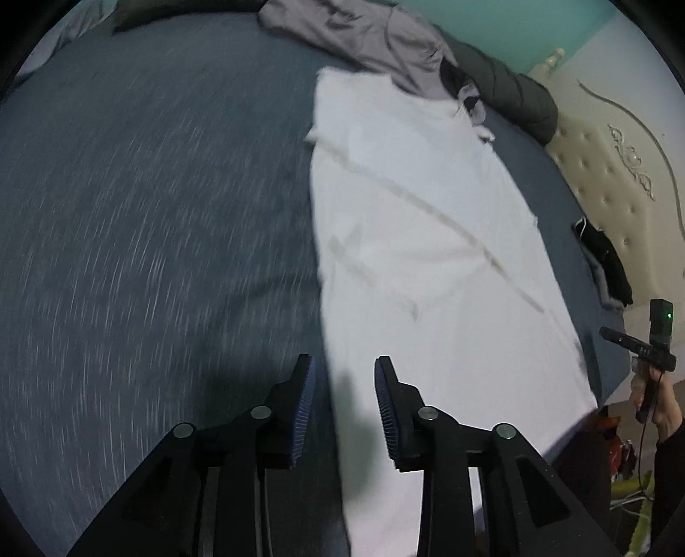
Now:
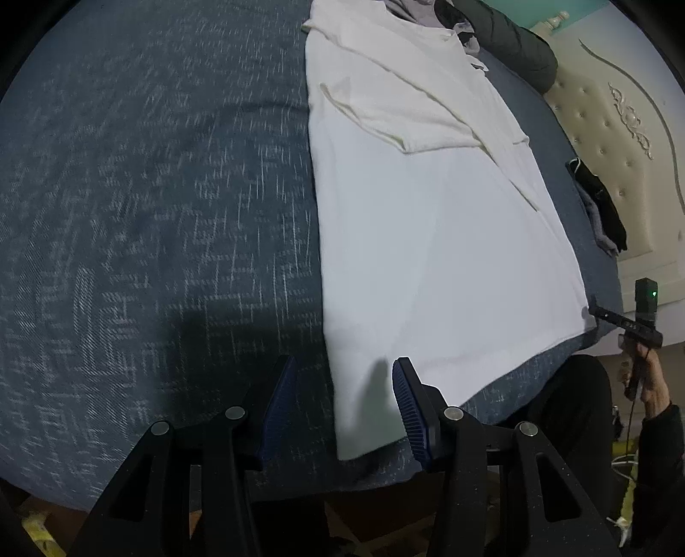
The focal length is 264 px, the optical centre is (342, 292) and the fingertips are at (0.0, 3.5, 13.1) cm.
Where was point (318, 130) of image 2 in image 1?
[331, 317]
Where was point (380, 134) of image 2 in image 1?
[392, 306]
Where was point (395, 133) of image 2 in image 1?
[407, 296]
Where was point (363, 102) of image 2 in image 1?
[373, 256]
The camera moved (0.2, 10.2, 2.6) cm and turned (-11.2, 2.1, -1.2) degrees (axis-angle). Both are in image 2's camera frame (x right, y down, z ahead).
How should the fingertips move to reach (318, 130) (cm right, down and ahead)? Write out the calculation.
Same point in image 1: (331, 317)
Lens distortion: too large to triangulate
Depth ≈ 17.3 cm
Right of the camera ≈ -1.8 cm
Down from the camera ≈ -12.3 cm
From the fingertips = (right, down, depth) - fingertips = (-1.8, -12.3, 17.3) - (0.0, 3.5, 13.1) = (-1.8, -15.8, 4.2) cm
Between the fingers? no
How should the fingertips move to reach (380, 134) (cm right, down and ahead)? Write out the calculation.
Same point in image 1: (392, 306)
Lens distortion: too large to triangulate
Depth ≈ 19.9 cm
Right of the camera ≈ 3.3 cm
Down from the camera ≈ -13.7 cm
From the fingertips = (right, down, depth) - fingertips = (3.3, -13.7, 19.9) - (0.0, 3.5, 13.1) = (3.3, -17.2, 6.8) cm
Between the fingers? no
